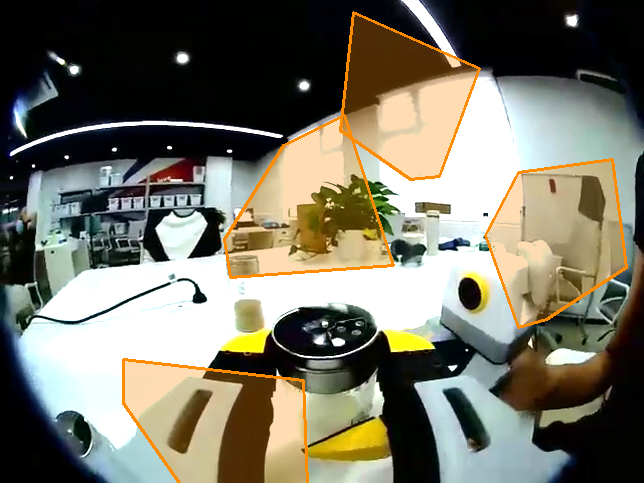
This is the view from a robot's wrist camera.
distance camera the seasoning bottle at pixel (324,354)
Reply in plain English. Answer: About 7.9 centimetres.
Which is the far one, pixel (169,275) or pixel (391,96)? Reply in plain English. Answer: Pixel (391,96), by depth.
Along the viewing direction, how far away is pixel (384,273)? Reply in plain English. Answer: Pixel (384,273) sits about 68.3 centimetres away.
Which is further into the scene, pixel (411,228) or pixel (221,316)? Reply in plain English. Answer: It's pixel (411,228).
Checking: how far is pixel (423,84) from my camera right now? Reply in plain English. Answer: Around 195.6 centimetres.
